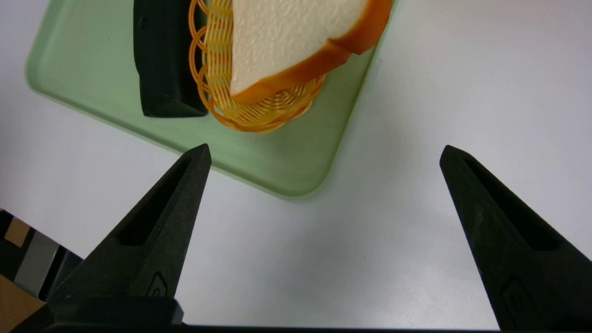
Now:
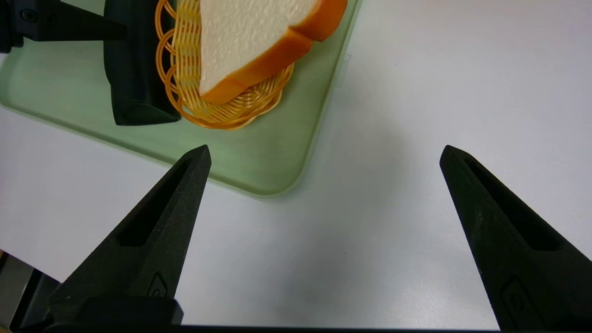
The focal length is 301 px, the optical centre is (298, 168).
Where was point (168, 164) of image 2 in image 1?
hidden
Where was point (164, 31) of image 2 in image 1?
[197, 29]
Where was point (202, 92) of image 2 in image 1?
[233, 93]
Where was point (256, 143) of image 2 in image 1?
[282, 143]
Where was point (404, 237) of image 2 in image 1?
[424, 246]
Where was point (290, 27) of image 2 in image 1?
[330, 40]
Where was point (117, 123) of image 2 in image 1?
[145, 114]
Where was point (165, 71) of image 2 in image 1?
[198, 70]
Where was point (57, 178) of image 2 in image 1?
[85, 164]
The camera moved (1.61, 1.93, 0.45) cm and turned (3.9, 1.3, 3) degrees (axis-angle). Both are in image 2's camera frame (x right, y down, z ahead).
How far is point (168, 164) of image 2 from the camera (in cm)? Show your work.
Match in image 1: hidden, so can't triangulate
Depth ≈ 28.0 cm
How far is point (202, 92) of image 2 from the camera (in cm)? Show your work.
Match in image 1: (233, 93)
Lens distortion: small
Without the rotation = (233, 93) rotated by (-3.9, -1.3, -3) degrees = (224, 118)
Shift in y = 118 - 92 = 26 px
Pixels from centre = 118 - 168 = -50 px
Depth = (focal length · move down - pixels from centre · move ahead) / shift = (301 · 1.93 - (-50) · 0.45) / 26 = (580.93 - (-22.5)) / 26 = 603.43 / 26 = 23.2 cm
